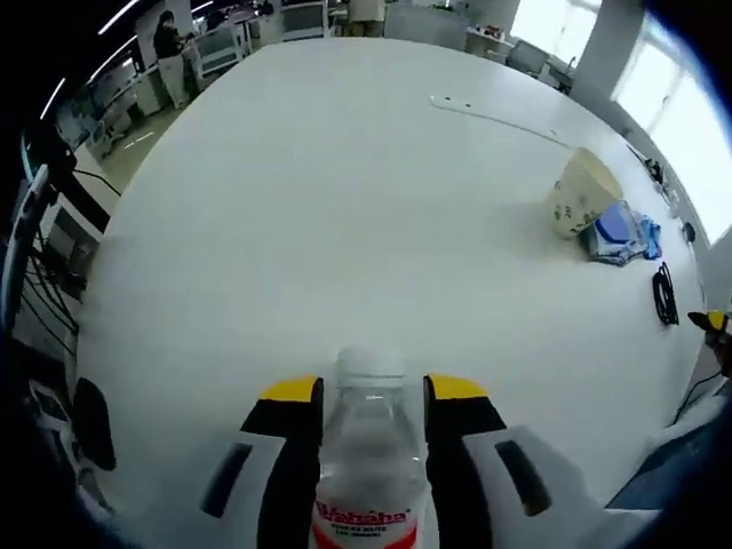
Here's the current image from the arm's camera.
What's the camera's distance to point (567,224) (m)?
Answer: ~0.17 meters
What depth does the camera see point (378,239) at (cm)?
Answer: ~17 centimeters
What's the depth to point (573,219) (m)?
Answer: ~0.16 meters
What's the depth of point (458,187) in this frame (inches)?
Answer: ~8 inches
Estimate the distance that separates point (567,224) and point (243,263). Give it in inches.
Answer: ~11 inches
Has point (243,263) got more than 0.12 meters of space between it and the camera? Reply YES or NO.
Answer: YES
